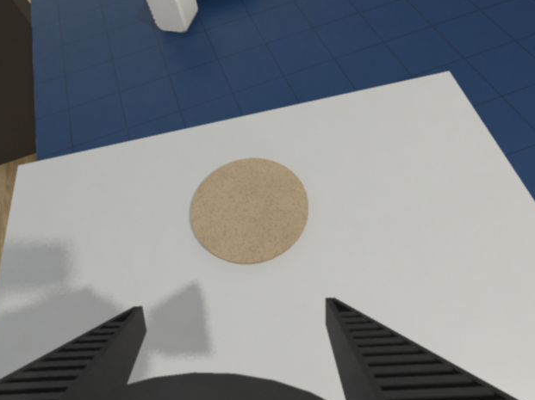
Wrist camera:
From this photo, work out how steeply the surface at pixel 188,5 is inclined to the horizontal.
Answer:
90 degrees.
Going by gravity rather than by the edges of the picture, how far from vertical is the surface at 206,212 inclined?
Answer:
90 degrees.
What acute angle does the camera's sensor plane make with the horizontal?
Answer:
30 degrees.
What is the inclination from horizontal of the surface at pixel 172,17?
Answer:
90 degrees.
